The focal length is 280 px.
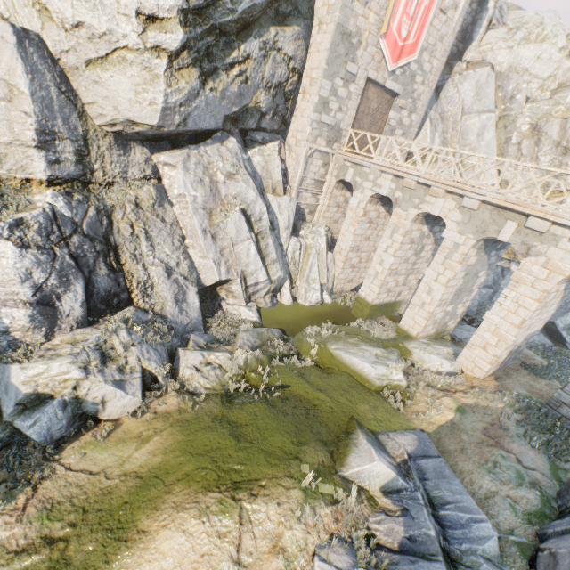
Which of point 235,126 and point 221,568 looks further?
point 235,126

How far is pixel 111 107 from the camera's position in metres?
11.0

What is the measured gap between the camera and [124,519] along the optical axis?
624cm

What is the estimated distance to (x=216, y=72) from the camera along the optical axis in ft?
40.1

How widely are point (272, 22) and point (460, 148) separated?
16357 millimetres

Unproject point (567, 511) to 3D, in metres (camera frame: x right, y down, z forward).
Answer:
(6.98, 5.60, 7.04)

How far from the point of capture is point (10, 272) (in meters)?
8.27

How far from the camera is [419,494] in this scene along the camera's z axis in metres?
7.01

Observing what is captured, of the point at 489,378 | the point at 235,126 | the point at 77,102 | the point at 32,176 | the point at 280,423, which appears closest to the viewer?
the point at 280,423

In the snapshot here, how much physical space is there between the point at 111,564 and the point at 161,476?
5.36 feet

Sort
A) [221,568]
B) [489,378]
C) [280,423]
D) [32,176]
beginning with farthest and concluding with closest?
[489,378] → [32,176] → [280,423] → [221,568]

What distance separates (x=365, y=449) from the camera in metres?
7.75

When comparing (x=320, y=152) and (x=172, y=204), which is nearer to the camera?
(x=172, y=204)

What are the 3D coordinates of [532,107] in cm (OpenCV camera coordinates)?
(1950, -1402, 2248)

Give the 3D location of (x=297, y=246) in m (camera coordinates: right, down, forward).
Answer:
(0.77, -2.32, 17.08)

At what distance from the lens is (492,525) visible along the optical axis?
6.64 m

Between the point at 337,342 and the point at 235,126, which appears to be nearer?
the point at 337,342

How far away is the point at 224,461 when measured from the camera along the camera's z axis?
7160 mm

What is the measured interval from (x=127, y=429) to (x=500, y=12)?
122 ft

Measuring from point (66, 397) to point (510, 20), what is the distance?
124 feet

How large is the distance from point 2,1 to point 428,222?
62.2 ft

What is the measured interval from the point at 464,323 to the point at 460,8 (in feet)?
62.2

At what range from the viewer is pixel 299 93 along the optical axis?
1619 cm
